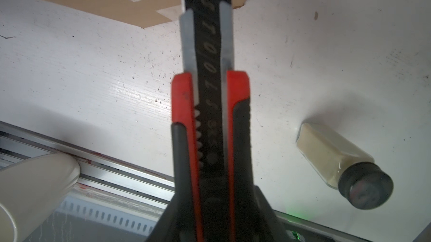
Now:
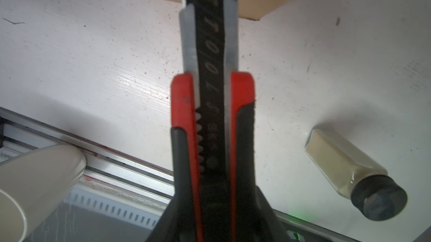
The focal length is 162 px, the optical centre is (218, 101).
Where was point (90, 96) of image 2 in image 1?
[81, 104]
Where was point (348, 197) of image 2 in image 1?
[336, 188]
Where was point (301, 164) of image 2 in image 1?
[294, 160]
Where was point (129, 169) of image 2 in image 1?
[123, 174]
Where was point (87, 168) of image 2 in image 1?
[81, 175]
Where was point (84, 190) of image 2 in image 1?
[79, 199]
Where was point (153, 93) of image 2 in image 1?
[141, 97]
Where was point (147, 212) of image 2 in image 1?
[143, 218]
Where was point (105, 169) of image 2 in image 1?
[100, 175]
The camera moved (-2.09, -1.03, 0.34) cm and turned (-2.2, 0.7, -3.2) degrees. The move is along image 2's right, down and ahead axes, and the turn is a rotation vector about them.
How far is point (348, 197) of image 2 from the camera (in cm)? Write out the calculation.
In image 1: (336, 188)
Lens distortion: small, but non-square pixels can throw off triangulation
Depth ≈ 17.2 cm
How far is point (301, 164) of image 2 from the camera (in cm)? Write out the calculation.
In image 1: (294, 160)
Lens distortion: small
Without the rotation = (294, 160) rotated by (2.2, -0.7, 3.2) degrees = (287, 157)
Parallax in x = 287 − 301 = -14 px
Pixels from centre = 287 − 218 = 69 px
Depth = (focal length × move right − pixels from centre × move ahead) ÷ parallax = (162 × (-2.09) − 69 × 0.34) ÷ (-14) = (-338.58 − 23.46) ÷ (-14) = -362.04 ÷ (-14) = 25.9 cm
